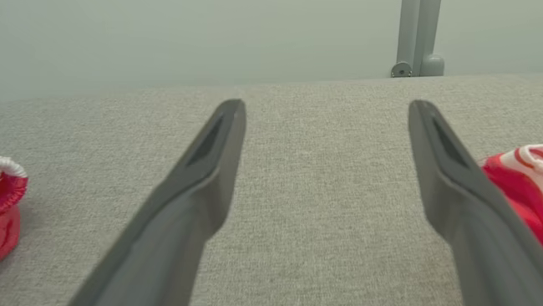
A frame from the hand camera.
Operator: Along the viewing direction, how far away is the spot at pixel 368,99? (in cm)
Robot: About 35.3 cm.
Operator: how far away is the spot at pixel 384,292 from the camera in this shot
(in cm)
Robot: Roughly 20.3 cm.
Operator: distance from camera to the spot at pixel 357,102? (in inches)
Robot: 13.7 in, roughly.
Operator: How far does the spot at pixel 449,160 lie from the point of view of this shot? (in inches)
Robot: It's roughly 3.2 in from the lens.
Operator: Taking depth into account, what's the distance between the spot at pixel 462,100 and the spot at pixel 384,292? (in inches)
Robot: It comes to 8.2 in.
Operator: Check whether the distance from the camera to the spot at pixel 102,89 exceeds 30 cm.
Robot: Yes.
